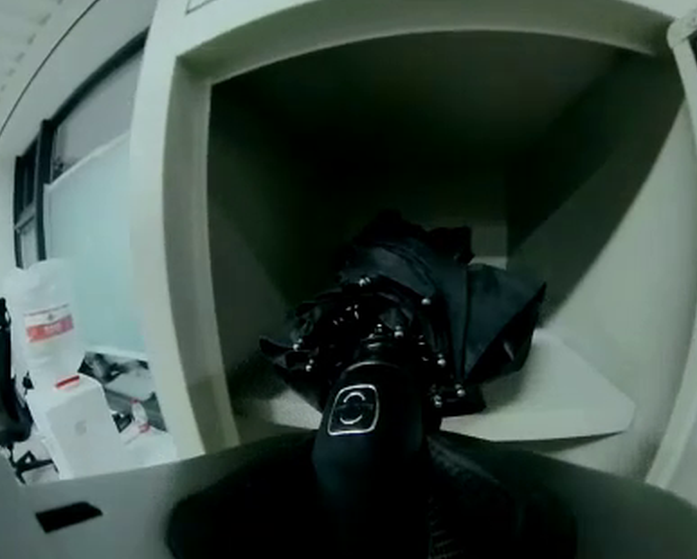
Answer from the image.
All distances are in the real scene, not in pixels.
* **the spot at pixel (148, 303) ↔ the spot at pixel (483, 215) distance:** 49.1 centimetres.
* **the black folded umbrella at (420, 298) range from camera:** 12.0 centimetres.
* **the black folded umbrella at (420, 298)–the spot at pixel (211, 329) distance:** 11.9 centimetres.
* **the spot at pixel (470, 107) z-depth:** 21.0 centimetres.
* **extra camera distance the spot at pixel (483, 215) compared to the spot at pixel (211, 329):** 30.0 centimetres.
